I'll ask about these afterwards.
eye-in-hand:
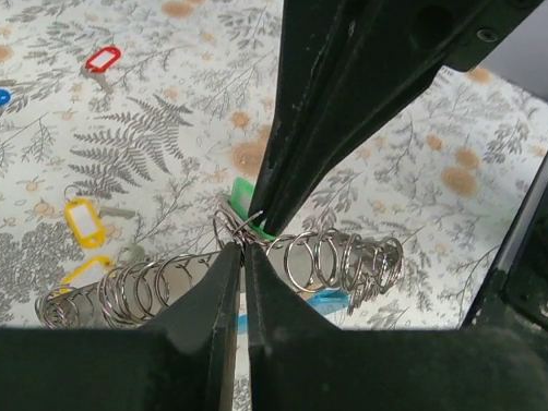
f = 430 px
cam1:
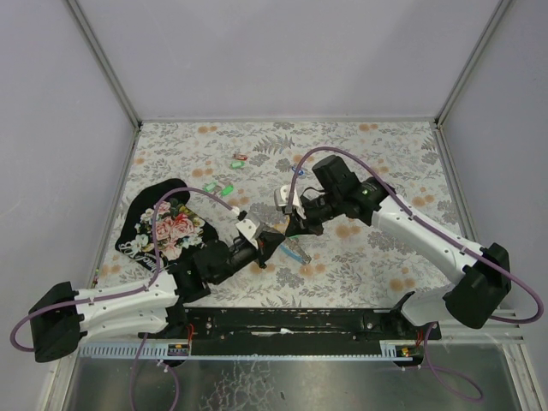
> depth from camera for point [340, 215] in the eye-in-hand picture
Point [340, 215] in the eye-in-hand picture sits 40.2 cm from the camera.
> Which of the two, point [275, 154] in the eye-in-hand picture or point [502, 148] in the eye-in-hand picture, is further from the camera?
Of point [275, 154] in the eye-in-hand picture and point [502, 148] in the eye-in-hand picture, the more remote from the camera is point [502, 148] in the eye-in-hand picture.
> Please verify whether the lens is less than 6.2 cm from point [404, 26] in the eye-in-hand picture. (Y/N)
N
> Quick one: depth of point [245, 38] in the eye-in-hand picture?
Point [245, 38] in the eye-in-hand picture sits 53.2 cm from the camera.
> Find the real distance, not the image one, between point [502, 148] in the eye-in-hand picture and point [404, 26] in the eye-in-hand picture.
The segment joining point [502, 148] in the eye-in-hand picture and point [404, 26] in the eye-in-hand picture has a length of 48.4 cm.
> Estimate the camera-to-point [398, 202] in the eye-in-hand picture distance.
The camera sees point [398, 202] in the eye-in-hand picture at a depth of 42.5 cm.
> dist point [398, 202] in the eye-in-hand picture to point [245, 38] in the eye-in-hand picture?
Going straight from point [398, 202] in the eye-in-hand picture to point [245, 38] in the eye-in-hand picture covers 28.3 cm.
